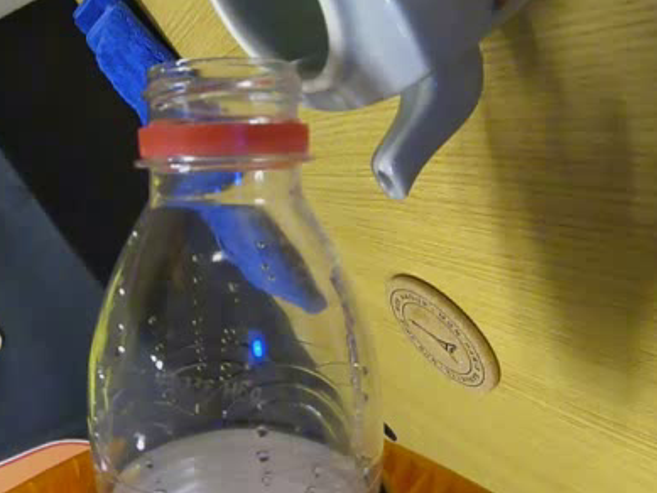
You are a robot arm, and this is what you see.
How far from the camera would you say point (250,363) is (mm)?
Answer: 85 mm
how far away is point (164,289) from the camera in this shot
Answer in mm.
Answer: 86 mm
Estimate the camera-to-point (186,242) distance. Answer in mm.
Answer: 87 mm
